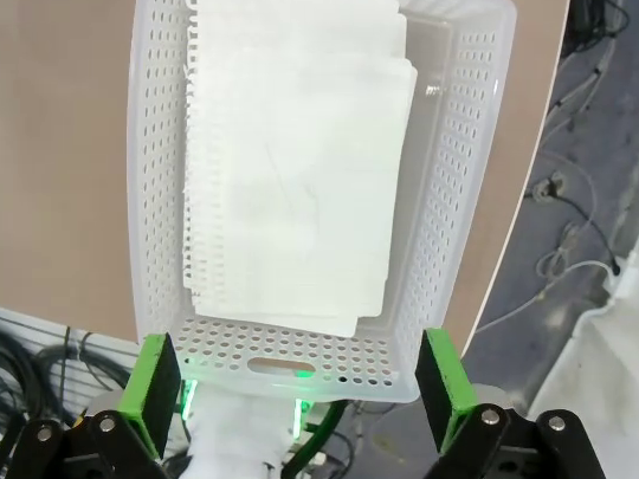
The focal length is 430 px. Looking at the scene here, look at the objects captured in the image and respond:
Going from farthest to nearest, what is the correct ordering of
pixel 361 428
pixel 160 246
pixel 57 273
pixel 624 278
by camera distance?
pixel 361 428 → pixel 624 278 → pixel 57 273 → pixel 160 246

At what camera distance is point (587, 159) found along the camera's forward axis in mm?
1185

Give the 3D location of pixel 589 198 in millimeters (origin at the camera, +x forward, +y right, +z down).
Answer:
(1233, 895, -139)

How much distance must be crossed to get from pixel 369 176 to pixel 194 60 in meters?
0.15

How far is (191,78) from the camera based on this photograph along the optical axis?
0.28 metres

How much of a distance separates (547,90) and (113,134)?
342 millimetres

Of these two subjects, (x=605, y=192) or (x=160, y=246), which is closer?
(x=160, y=246)

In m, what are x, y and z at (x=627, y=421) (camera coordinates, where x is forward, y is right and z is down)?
(0.993, 0.937, 0.560)

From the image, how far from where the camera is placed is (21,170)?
1.040 ft

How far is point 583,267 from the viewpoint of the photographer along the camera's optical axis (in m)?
1.33

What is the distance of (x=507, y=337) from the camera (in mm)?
1448

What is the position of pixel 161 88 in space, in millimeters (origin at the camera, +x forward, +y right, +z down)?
(255, -102, -97)

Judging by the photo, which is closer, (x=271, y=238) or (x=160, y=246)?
(x=160, y=246)

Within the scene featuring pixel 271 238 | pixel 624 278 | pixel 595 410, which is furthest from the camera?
pixel 624 278

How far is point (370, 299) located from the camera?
14.00 inches

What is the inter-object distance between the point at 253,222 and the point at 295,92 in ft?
0.34

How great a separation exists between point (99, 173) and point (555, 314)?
154.1 cm

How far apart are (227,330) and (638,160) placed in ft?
4.82

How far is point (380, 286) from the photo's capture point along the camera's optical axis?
35.2cm

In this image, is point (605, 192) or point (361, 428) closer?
point (605, 192)

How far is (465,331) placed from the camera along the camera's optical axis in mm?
380

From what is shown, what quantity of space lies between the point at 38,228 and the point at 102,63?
0.540ft

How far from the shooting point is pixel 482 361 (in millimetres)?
1494
